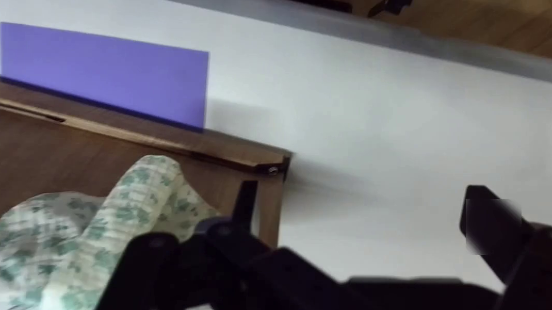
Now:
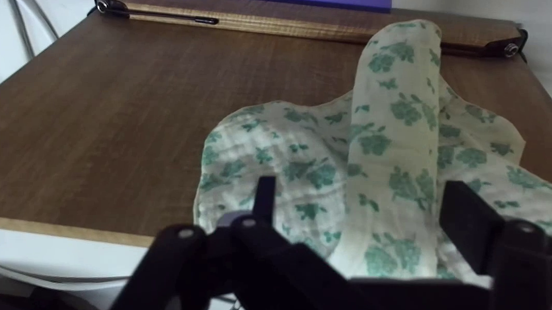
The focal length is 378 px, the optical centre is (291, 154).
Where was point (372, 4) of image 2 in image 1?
[190, 123]
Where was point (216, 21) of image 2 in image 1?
[63, 120]
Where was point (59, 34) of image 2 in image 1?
out of view
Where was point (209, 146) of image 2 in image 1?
[3, 219]
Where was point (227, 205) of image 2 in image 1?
out of view
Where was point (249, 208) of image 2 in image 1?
[8, 264]
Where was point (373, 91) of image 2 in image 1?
[114, 198]
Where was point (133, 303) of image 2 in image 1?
on the gripper
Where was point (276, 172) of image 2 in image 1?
[38, 242]
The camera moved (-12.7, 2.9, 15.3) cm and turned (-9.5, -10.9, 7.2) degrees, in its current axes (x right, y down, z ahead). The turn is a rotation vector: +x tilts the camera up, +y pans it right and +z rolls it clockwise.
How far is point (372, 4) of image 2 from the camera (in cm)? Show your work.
In image 1: (190, 123)
Lens distortion: small
Without the rotation = (190, 123) rotated by (9.5, 10.9, -7.2) degrees = (256, 69)
Parallax in x = 256 - 372 = -116 px
Pixels from centre = 256 - 291 = -35 px
Depth = (focal length * move right - pixels from centre * move ahead) / parallax = (378 * (-12.7) - (-35) * 15.3) / (-116) = (-4800.6 - (-535.5)) / (-116) = -4265.1 / (-116) = 36.8 cm
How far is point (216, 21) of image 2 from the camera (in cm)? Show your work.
In image 1: (63, 120)
Lens distortion: small
Without the rotation = (63, 120) rotated by (9.5, 10.9, -7.2) degrees = (142, 84)
Parallax in x = 142 - 216 = -74 px
Pixels from centre = 142 - 291 = -149 px
Depth = (focal length * move right - pixels from centre * move ahead) / parallax = (378 * (-12.7) - (-149) * 15.3) / (-74) = (-4800.6 - (-2279.7)) / (-74) = -2520.9 / (-74) = 34.1 cm
